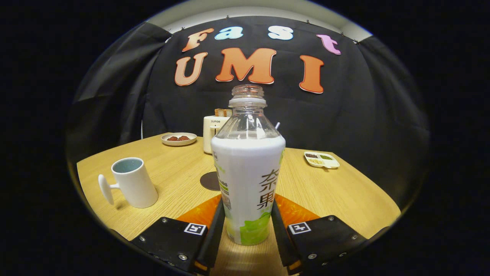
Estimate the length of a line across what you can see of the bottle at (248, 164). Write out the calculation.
Physical span: about 4.9 cm
Edges: (213, 158), (279, 171)
Apparent span = sqrt((279 - 213)^2 + (171 - 158)^2) = 67 px
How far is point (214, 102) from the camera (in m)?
0.65
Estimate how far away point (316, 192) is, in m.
0.25
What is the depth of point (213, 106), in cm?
65.4
